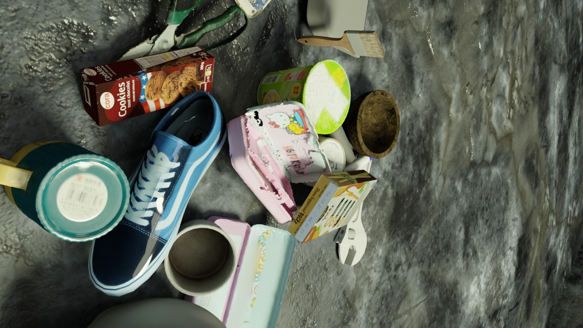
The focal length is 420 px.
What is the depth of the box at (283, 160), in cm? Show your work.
Edges: (228, 122), (292, 218)
Actual span ≈ 15.4 cm
Span in pixels = sqrt((292 - 228)^2 + (218 - 122)^2) = 115 px
Distance from the camera = focal length * actual span / span in pixels = 420 * 15.4 / 115 = 56.2 cm
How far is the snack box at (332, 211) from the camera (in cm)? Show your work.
Edges: (354, 170), (307, 241)
Actual span ≈ 13.7 cm
Span in pixels = sqrt((354 - 307)^2 + (241 - 170)^2) = 85 px
Distance from the camera = focal length * actual span / span in pixels = 420 * 13.7 / 85 = 67.7 cm
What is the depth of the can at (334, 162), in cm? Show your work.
Edges: (328, 137), (313, 186)
Actual span ≈ 8.6 cm
Span in pixels = sqrt((328 - 313)^2 + (186 - 137)^2) = 51 px
Distance from the camera = focal length * actual span / span in pixels = 420 * 8.6 / 51 = 70.8 cm
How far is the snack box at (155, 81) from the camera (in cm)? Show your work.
Edges: (82, 99), (213, 72)
Actual span ≈ 14.9 cm
Span in pixels = sqrt((213 - 82)^2 + (99 - 72)^2) = 134 px
Distance from the camera = focal length * actual span / span in pixels = 420 * 14.9 / 134 = 46.7 cm
